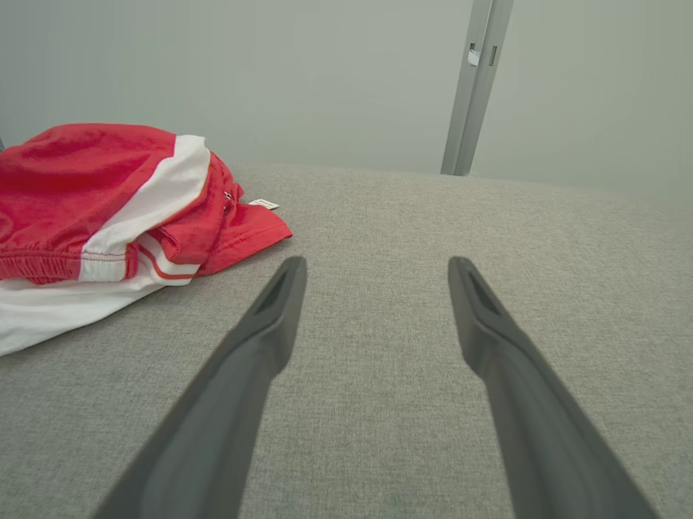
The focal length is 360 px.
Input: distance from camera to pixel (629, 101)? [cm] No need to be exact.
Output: Roughly 67 centimetres.
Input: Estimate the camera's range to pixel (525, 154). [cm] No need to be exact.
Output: Roughly 76 centimetres.
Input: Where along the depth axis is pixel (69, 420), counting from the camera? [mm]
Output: Roughly 187 millimetres.
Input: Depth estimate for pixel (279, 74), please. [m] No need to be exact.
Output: Roughly 0.68 metres.
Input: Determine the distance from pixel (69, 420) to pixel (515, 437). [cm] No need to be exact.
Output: Roughly 22 centimetres.
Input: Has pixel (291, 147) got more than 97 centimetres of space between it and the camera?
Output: No.
